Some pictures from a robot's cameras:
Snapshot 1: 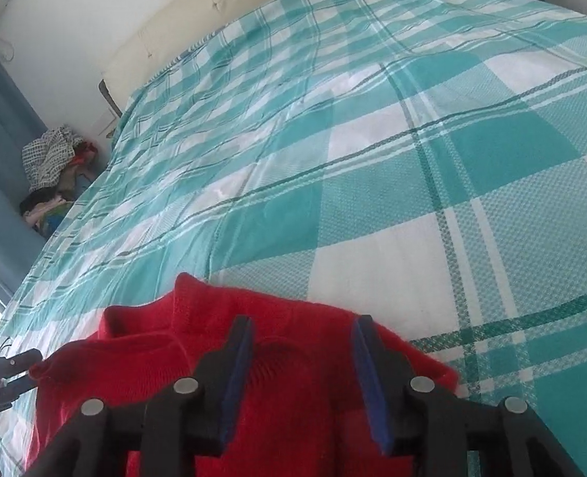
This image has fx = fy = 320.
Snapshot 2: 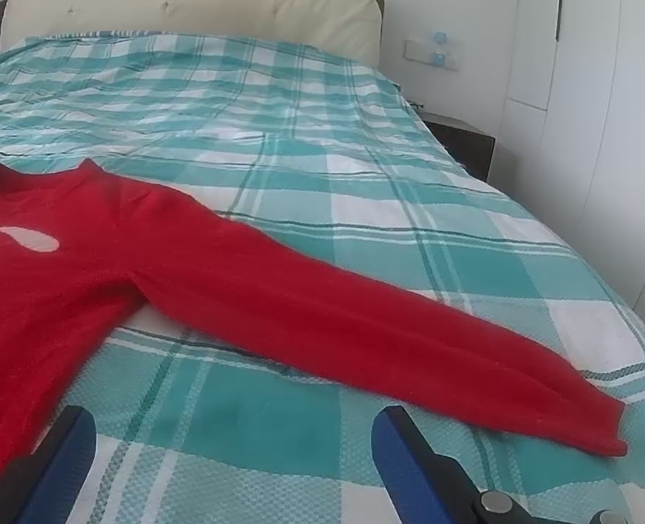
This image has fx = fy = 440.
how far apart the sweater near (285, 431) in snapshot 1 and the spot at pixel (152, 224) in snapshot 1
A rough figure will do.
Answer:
That's roughly 15 in.
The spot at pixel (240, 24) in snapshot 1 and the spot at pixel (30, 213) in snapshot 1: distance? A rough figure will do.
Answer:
Somewhere around 67 in.
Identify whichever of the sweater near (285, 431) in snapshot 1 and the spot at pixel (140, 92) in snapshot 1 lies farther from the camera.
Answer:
I think the spot at pixel (140, 92) in snapshot 1.
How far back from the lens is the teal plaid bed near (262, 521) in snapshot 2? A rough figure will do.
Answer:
6 in or so.
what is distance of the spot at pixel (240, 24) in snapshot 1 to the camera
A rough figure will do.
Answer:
39 in or so.
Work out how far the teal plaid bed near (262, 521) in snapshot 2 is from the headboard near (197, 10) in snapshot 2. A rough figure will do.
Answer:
It comes to 68 in.
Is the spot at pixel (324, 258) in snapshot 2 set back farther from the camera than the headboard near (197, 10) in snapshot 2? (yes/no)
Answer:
no
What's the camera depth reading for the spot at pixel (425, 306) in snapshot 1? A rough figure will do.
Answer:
Looks like 5 in.
